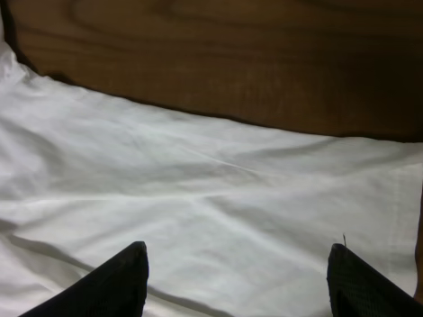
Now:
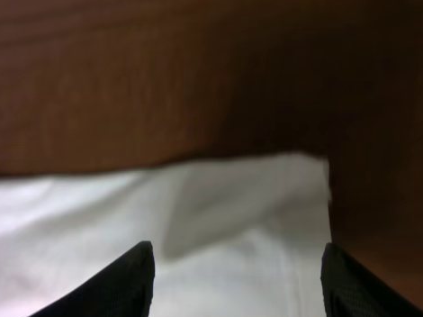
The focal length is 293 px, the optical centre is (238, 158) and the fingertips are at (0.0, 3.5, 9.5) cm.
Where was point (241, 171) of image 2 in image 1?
[386, 147]
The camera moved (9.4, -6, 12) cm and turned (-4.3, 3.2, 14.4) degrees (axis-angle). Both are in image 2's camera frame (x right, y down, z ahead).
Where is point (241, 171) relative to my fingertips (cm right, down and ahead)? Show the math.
In image 1: (386, 147)
Lens distortion: small
Without the rotation = (386, 147) rotated by (4.3, -3.2, -14.4) degrees = (358, 92)
Disparity in x = 358 - 241 = 117 px
Pixels from centre = 358 - 238 = 120 px
Depth = (focal length * move right - pixels from centre * move ahead) / disparity = (293 * 9.4 - 120 * 12) / 117 = (2754.2 - 1440) / 117 = 1314.2 / 117 = 11.2 cm
Right of the camera = (x - centre x) * depth / focal length = (241 - 238) * 11.2 / 293 = 0.1 cm
Down from the camera = (y - centre y) * depth / focal length = (171 - 158) * 11.2 / 293 = 0.5 cm
From the fingertips = (right, down, depth) - fingertips = (0.1, 0.5, 11.2) - (0.0, 3.5, 9.5) = (0.1, -3.0, 1.7) cm
Would the fingertips close on that exact spot? no
